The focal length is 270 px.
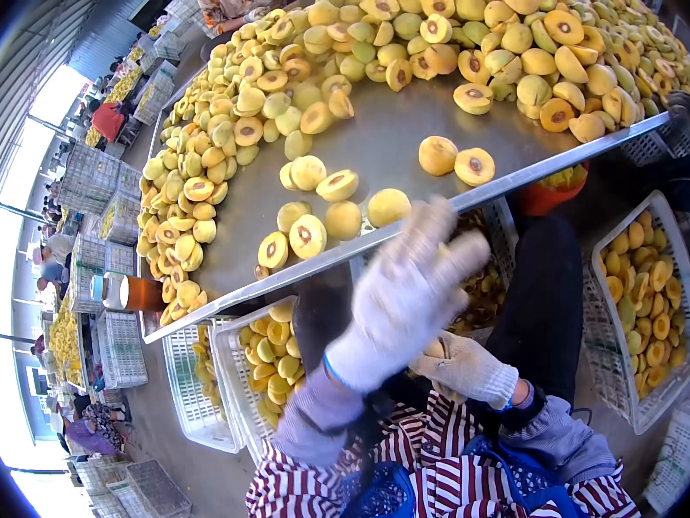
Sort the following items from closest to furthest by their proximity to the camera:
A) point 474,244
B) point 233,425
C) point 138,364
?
point 474,244, point 233,425, point 138,364

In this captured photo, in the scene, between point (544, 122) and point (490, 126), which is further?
point (490, 126)

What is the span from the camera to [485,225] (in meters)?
0.654

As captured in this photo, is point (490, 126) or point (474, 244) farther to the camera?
point (490, 126)

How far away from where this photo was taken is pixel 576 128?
0.268m

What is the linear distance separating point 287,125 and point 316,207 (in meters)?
0.198

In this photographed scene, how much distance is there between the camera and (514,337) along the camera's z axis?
12.04 inches

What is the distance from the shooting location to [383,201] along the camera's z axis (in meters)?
0.390

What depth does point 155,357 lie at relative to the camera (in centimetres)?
131.3

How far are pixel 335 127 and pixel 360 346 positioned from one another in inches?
17.60

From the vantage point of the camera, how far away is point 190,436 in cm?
72.3

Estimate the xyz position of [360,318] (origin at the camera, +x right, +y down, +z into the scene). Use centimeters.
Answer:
(1.4, 5.5, 24.1)

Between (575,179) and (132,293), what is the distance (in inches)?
47.33

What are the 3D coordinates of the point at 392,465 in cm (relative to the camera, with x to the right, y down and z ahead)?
(5.9, 27.3, 26.9)

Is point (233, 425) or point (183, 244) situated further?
point (233, 425)

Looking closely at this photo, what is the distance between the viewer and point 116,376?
1.123 meters

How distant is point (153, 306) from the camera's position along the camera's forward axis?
64.2 centimetres

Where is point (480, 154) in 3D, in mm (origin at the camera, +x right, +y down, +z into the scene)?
(204, -157, 341)

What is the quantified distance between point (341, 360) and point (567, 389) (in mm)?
343

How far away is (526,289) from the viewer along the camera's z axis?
0.300 metres

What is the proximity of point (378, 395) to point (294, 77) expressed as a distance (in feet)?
2.143

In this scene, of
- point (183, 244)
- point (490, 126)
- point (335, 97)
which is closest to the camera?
point (490, 126)

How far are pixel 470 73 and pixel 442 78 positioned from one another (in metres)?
0.068
